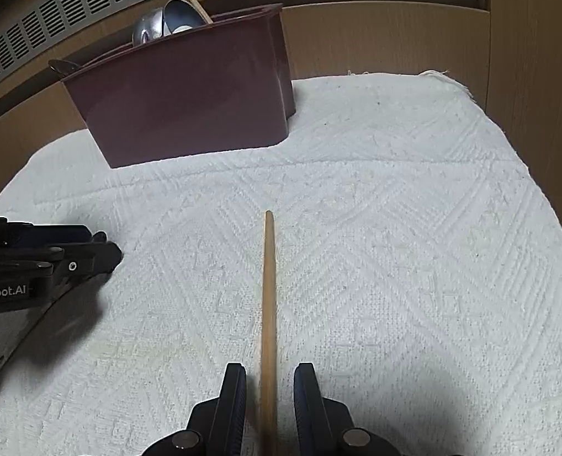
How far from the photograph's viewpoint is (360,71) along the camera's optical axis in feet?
1.207

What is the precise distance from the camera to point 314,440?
73 millimetres

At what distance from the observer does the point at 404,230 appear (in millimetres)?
171

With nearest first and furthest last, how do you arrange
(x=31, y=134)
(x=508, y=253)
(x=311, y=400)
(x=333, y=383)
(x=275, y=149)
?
1. (x=311, y=400)
2. (x=333, y=383)
3. (x=508, y=253)
4. (x=275, y=149)
5. (x=31, y=134)

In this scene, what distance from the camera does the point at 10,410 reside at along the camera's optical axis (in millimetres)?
124

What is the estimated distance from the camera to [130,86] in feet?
0.776

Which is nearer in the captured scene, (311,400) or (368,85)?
(311,400)

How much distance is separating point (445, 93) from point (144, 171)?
0.963 feet

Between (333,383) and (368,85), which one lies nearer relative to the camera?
(333,383)

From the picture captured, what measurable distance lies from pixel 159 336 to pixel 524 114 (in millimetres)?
487

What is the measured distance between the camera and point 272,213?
19.9 centimetres

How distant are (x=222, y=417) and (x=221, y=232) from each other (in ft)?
0.408

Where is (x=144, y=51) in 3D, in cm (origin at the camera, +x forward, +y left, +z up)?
(21.4, 9.7, 13.6)

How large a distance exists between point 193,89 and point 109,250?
5.21 inches

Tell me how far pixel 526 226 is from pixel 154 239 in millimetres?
222

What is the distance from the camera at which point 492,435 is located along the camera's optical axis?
8.8 centimetres

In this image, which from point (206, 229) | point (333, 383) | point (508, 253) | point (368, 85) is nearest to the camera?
point (333, 383)

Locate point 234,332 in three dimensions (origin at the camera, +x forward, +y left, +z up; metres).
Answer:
(0.143, 0.020, -0.045)

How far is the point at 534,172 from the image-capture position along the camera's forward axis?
407 mm

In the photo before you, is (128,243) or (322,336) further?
(128,243)

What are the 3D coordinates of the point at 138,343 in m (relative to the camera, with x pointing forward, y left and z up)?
(0.146, 0.069, -0.054)

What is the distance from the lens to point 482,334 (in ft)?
0.391

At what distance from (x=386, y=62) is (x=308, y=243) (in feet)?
0.970
